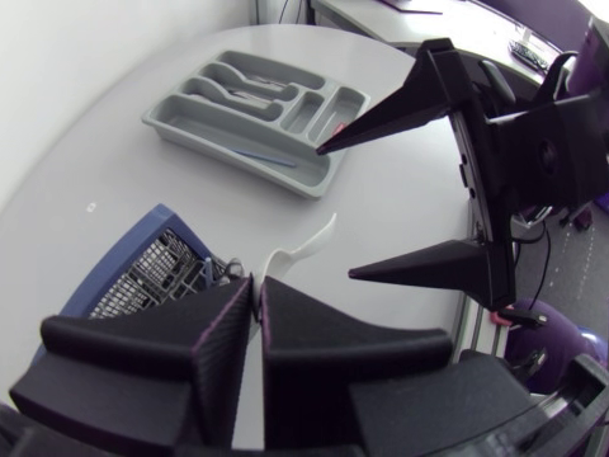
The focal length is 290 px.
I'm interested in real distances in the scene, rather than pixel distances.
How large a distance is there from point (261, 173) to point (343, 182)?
0.442 ft

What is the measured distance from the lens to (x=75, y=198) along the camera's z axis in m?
0.412

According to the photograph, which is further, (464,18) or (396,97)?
(464,18)

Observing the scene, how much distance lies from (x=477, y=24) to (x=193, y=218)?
1.656 meters

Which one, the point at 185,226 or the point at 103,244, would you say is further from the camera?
the point at 103,244

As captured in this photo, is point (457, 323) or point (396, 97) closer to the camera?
point (396, 97)

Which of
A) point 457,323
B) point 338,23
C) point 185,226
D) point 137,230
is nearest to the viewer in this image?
point 137,230

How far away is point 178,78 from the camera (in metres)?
0.590

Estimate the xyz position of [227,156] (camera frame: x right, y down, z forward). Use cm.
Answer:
(-11.6, -10.9, 41.6)

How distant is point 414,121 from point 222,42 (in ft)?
2.563

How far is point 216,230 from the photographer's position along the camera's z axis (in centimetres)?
40.6

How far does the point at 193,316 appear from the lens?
0.202 feet

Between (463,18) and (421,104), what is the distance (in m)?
1.599

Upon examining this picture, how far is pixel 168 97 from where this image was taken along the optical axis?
0.462 metres

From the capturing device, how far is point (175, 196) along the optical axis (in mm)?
429

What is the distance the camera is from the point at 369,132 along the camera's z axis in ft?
0.464

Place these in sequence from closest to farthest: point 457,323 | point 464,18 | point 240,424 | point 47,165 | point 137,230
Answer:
point 137,230, point 240,424, point 457,323, point 47,165, point 464,18

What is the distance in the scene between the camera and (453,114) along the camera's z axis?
5.50 inches

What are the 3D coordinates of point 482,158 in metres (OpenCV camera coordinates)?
(0.095, -0.034, 0.128)

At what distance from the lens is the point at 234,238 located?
0.403 m

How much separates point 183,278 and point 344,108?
1.515ft

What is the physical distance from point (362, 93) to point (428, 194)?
245 millimetres

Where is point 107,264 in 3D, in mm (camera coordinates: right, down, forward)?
(-123, 25, 150)
